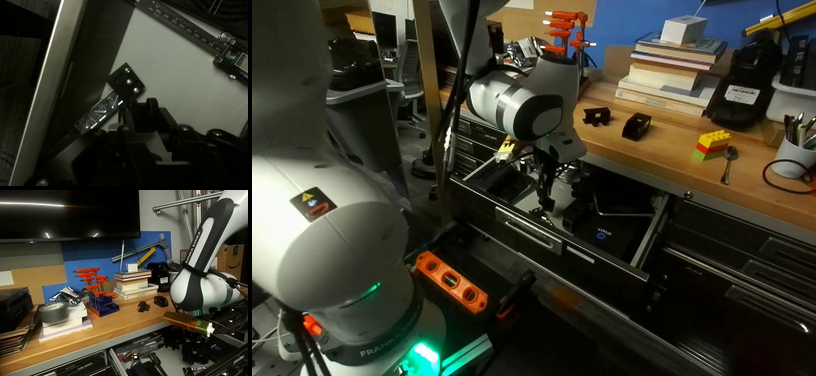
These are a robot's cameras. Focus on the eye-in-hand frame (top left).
- i wonder if the silvery strip at pixel (99, 112) is wider than 51 millimeters
(Y/N)
= N
- Figure out the length of the silvery strip at pixel (99, 112). Give it in mm. Roughly is fine.
= 63
- Estimate the distance that separates the caliper at pixel (230, 56) and the silvery strip at pixel (99, 112). Give it in mm. Roughly is fine.
= 159
